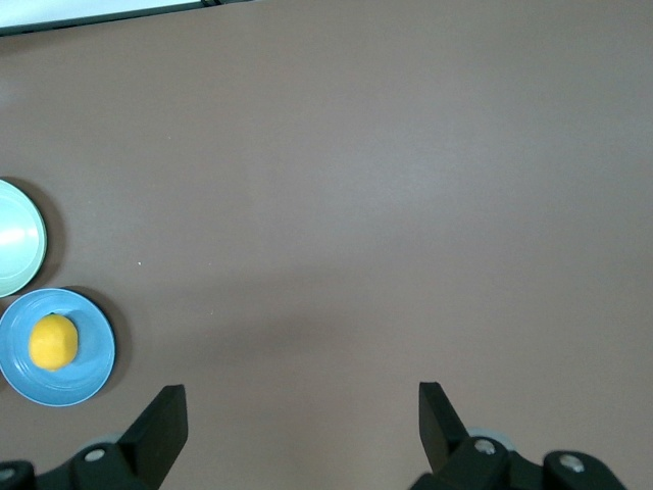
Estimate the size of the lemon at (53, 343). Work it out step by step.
Physical span ≈ 8.9 cm
Endpoints: (53, 313), (53, 371)
Span in the image = 371 - 313 = 58 px
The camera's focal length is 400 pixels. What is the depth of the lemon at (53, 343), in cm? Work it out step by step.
Distance from the camera = focal length * physical span / span in the image = 400 * 8.9 / 58 = 61.4 cm
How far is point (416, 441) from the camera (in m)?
0.655
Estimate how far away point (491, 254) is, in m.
0.624
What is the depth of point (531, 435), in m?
0.646
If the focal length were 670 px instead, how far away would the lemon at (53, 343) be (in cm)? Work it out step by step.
Distance from the camera = focal length * physical span / span in the image = 670 * 8.9 / 58 = 102.8 cm
